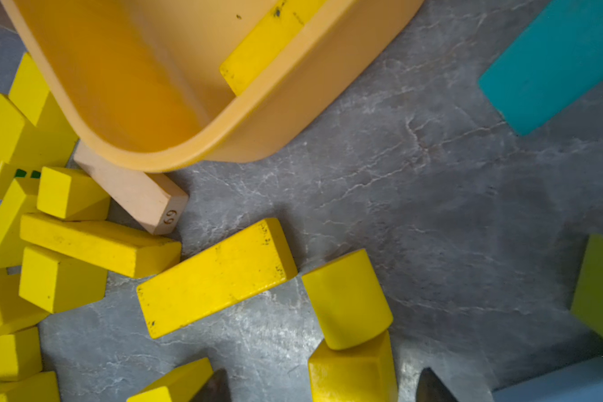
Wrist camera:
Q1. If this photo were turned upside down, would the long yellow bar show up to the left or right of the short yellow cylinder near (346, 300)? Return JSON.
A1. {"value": "right"}

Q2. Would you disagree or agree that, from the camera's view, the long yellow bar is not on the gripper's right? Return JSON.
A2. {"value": "agree"}

